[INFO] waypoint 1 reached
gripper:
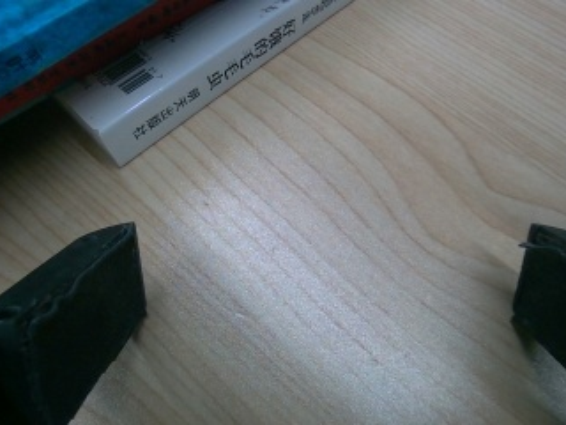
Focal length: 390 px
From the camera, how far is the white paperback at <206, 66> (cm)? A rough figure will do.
roughly 11 cm
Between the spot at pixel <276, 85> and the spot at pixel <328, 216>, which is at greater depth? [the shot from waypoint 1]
the spot at pixel <276, 85>
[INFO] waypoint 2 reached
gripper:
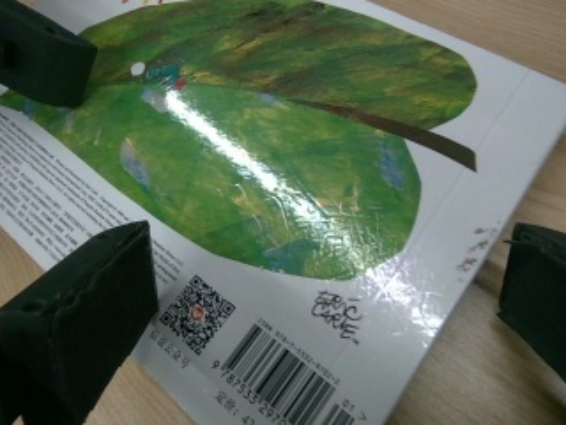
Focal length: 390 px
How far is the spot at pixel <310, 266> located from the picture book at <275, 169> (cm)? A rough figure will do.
roughly 3 cm
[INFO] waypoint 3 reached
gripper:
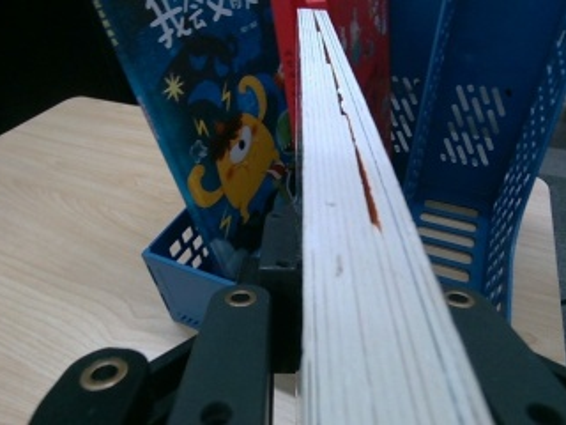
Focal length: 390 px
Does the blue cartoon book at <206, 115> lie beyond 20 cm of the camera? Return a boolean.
true
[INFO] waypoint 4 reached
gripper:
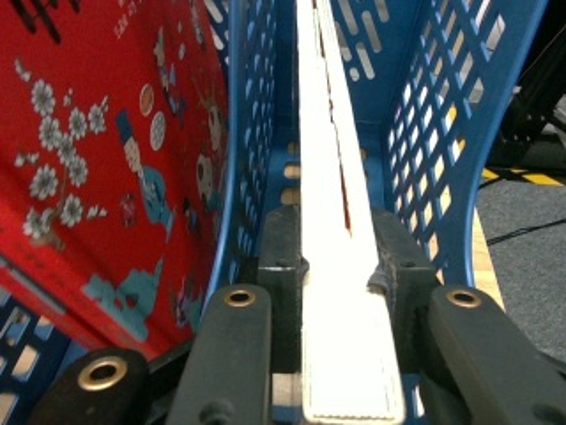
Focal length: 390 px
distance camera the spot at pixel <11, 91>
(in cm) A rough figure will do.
roughly 7 cm
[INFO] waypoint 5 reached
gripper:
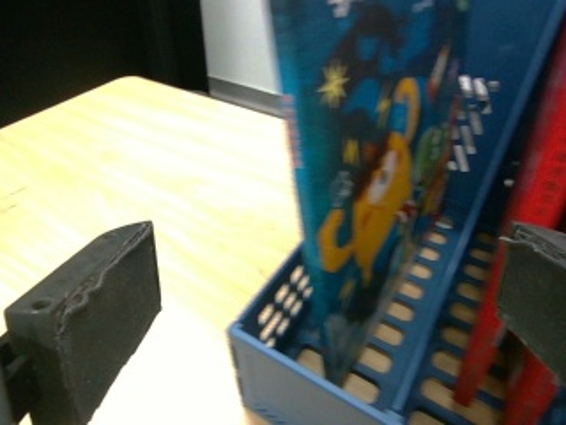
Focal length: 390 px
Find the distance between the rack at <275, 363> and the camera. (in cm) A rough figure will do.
roughly 18 cm
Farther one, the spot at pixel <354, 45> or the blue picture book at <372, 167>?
the blue picture book at <372, 167>
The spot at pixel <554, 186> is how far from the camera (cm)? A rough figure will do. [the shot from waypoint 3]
roughly 135 cm
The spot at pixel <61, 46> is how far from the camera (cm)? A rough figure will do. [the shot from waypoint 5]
roughly 138 cm
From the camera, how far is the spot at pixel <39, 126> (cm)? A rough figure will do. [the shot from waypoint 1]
roughly 12 cm
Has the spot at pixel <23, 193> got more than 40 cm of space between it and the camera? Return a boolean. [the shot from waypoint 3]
true
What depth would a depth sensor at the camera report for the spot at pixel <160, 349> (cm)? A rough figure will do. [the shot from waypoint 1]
roughly 9 cm
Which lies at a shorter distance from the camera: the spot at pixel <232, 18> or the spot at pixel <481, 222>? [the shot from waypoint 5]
the spot at pixel <481, 222>
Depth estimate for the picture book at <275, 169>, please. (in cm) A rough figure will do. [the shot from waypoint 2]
roughly 10 cm
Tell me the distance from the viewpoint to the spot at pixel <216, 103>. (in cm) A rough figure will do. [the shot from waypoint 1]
roughly 13 cm
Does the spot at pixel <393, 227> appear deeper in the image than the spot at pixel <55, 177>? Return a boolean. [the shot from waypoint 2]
false
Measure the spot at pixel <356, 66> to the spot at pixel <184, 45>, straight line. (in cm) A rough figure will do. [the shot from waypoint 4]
roughly 12 cm
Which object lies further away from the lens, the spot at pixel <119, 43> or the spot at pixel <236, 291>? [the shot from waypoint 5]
the spot at pixel <119, 43>
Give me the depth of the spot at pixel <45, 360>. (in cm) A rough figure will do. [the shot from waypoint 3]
roughly 33 cm
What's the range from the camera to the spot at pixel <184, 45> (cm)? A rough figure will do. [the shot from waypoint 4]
roughly 17 cm
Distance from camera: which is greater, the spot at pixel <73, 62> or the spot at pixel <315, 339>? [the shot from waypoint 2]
the spot at pixel <73, 62>
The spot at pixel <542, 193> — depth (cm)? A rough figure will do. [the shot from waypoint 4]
roughly 108 cm
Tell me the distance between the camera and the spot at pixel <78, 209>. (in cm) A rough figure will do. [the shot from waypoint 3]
roughly 48 cm
